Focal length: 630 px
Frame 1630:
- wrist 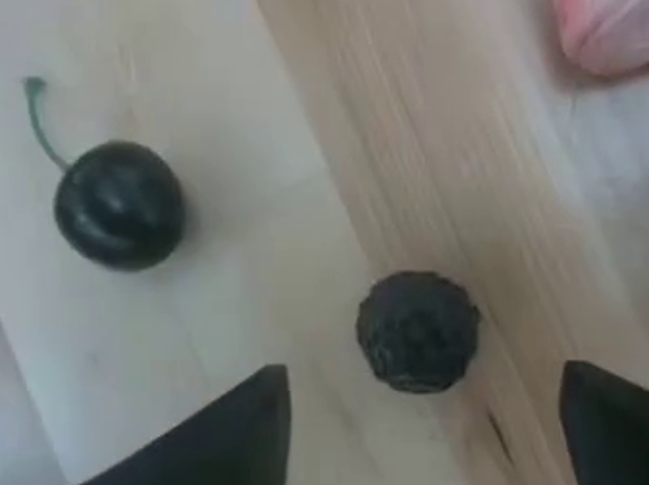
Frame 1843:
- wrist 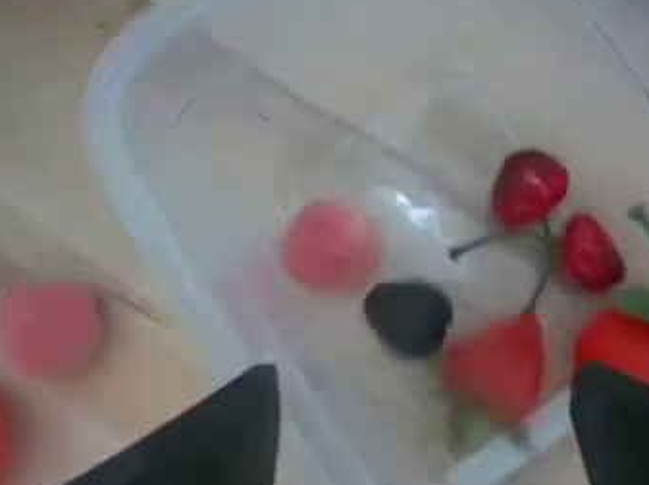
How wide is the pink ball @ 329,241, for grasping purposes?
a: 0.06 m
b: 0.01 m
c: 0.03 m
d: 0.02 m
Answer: c
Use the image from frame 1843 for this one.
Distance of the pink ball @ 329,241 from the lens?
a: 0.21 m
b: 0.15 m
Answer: a
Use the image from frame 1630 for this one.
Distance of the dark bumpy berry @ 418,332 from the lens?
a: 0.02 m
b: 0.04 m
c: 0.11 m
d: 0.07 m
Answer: c
